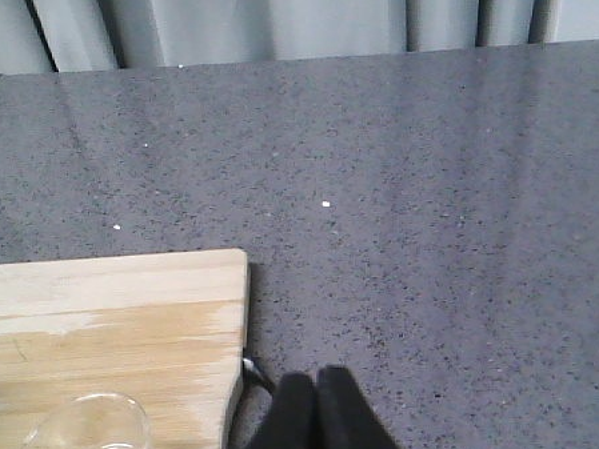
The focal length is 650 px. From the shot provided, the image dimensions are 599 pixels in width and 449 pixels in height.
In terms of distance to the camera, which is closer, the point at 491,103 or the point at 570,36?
the point at 491,103

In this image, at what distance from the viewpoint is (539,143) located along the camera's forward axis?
0.525 metres

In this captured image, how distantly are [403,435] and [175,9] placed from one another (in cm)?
47.6

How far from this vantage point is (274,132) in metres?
0.567

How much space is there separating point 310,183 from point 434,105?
0.155m

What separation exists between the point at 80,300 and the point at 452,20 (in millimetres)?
455

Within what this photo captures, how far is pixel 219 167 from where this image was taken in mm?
533

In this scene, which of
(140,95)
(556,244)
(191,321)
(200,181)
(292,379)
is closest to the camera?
(292,379)

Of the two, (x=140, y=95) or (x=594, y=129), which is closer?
(x=594, y=129)

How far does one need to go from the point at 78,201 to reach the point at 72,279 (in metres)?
0.112

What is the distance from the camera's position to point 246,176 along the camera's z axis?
52.0 centimetres

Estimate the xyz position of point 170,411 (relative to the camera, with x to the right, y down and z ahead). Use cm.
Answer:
(-6.5, 9.5, 33.2)

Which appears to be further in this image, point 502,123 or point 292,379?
point 502,123

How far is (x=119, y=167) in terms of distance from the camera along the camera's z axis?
54.2 cm

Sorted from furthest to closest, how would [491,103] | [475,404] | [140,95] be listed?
[140,95] → [491,103] → [475,404]

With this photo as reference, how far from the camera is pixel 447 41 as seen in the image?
0.666 metres

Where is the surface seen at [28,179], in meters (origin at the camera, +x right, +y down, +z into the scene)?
(-0.217, -0.036, 0.537)

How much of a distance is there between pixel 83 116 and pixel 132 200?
0.150 m

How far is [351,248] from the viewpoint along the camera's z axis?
0.444 m

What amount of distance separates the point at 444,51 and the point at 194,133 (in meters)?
0.273

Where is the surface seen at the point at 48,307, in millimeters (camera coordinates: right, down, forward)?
(-150, 50, 397)

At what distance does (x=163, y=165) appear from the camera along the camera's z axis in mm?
539

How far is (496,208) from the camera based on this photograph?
0.465 m
